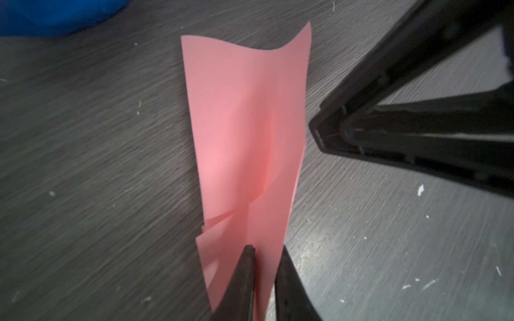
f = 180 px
distance from camera to the paper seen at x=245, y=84?

Looking through the camera, the paper is about 5.2in away.

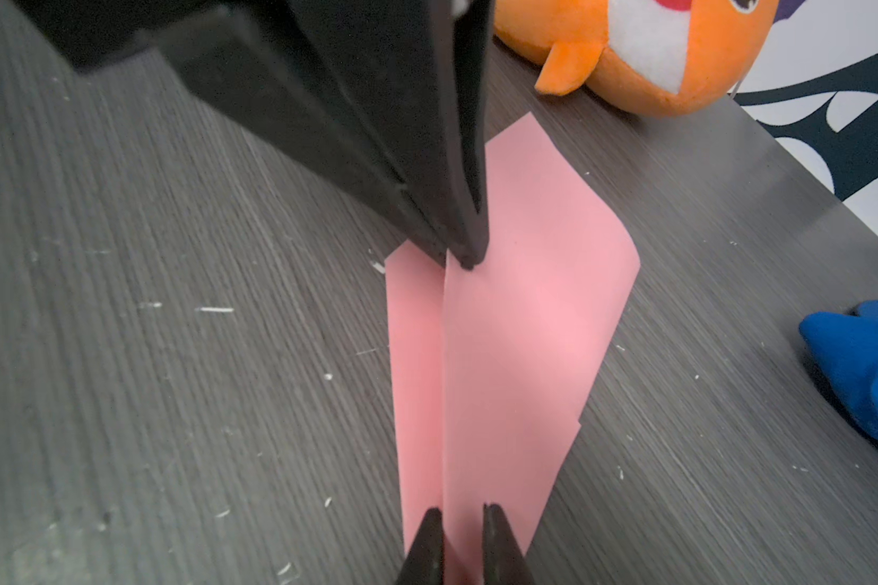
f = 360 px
distance from camera to the orange shark plush toy?

Looking through the camera, the orange shark plush toy is about 8.6in away.

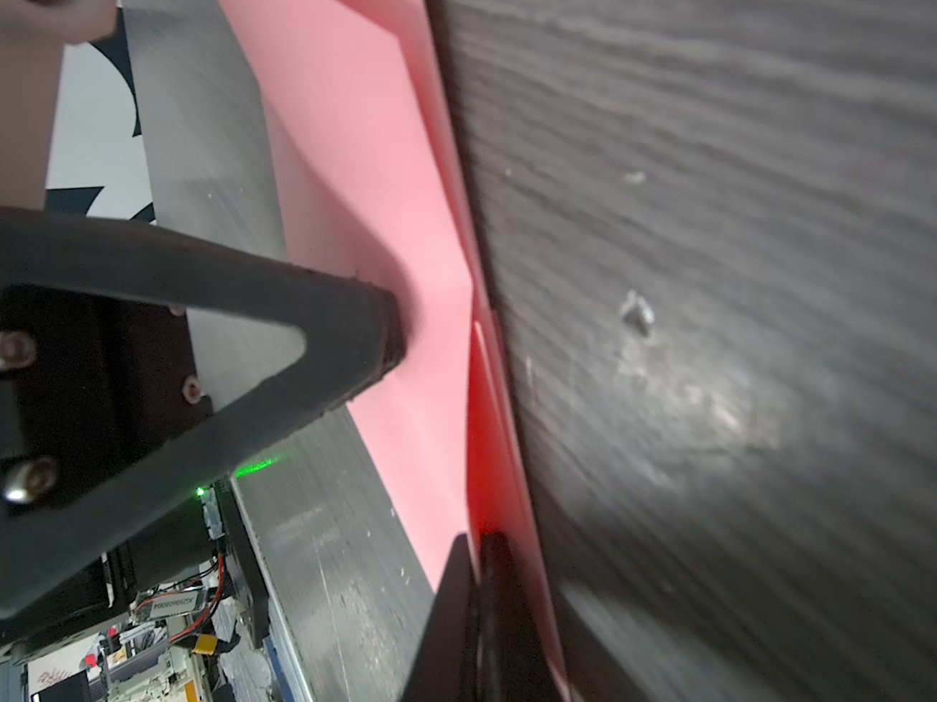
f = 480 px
distance from camera to the paper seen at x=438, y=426?

Looking through the camera, the paper is about 4.0in away.

